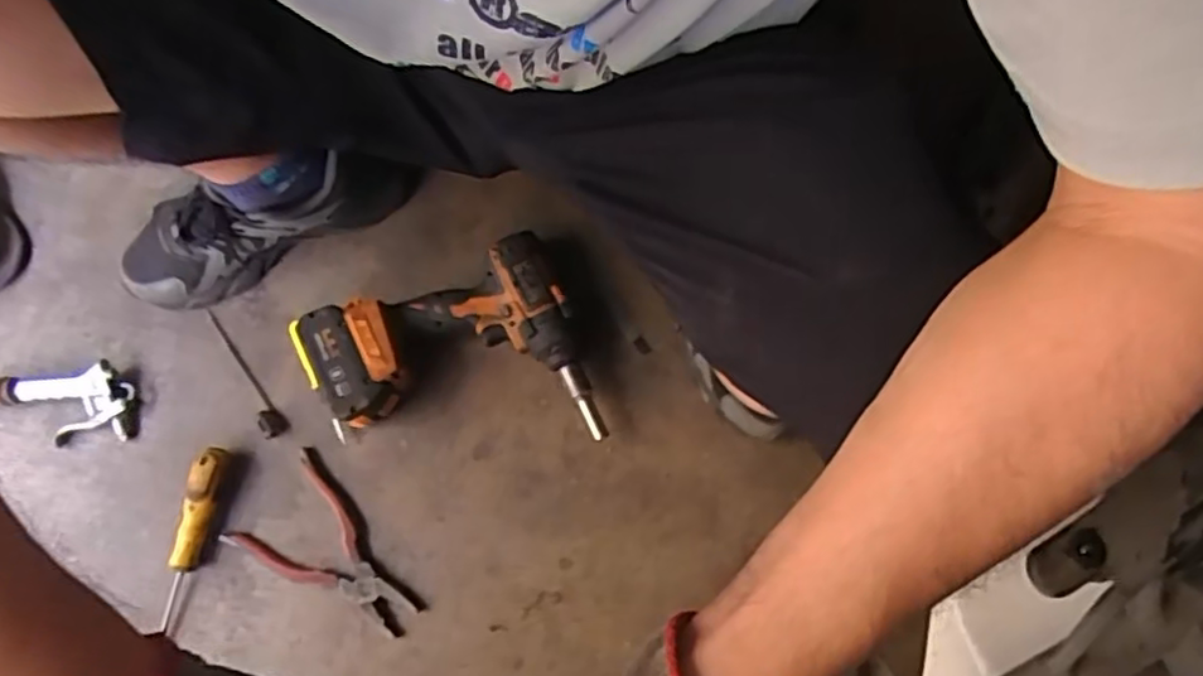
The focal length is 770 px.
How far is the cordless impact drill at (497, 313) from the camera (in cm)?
72.7
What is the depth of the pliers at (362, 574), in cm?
73.0
